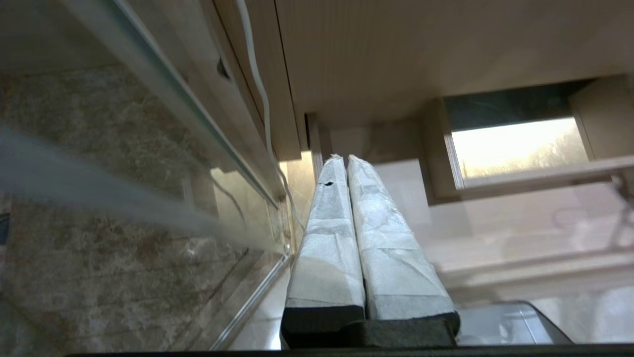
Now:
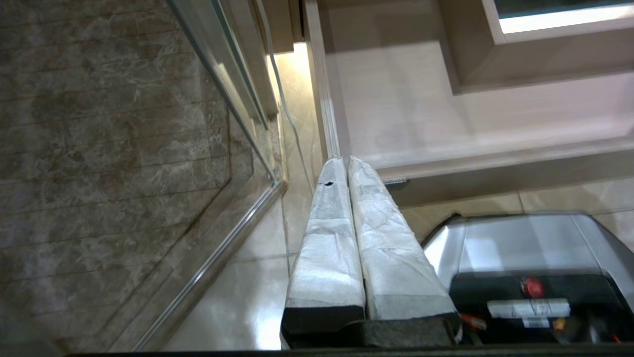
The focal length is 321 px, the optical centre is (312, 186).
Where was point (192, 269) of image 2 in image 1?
[218, 330]
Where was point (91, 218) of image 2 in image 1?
[132, 285]
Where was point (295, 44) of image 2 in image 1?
[302, 153]
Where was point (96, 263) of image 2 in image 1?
[137, 323]
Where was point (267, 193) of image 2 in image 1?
[279, 265]
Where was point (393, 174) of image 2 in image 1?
hidden
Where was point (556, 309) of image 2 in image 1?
out of view
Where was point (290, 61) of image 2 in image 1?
hidden
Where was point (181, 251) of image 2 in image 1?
[207, 313]
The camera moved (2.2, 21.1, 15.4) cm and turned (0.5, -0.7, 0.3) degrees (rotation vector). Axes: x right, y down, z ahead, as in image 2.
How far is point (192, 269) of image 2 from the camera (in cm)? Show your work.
In image 1: (218, 330)
Lens distortion: small
Without the rotation = (218, 330) rotated by (-0.5, 0.7, -0.3) degrees = (223, 333)
Parallax in y = 333 - 269 = 64 px
Pixels from centre = 333 - 186 = 147 px
Depth = (focal length * move down - pixels from centre * move ahead) / parallax = (321 * 21.1 - 147 * 15.4) / 64 = (6773.1 - 2263.8) / 64 = 4509.3 / 64 = 70.5 cm
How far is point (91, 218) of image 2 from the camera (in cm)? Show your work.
In image 1: (132, 285)
Lens distortion: small
Without the rotation = (132, 285) rotated by (-0.5, 0.7, -0.3) degrees = (137, 288)
Parallax in y = 288 - 218 = 70 px
Pixels from centre = 288 - 186 = 102 px
Depth = (focal length * move down - pixels from centre * move ahead) / parallax = (321 * 21.1 - 102 * 15.4) / 70 = (6773.1 - 1570.8) / 70 = 5202.3 / 70 = 74.3 cm
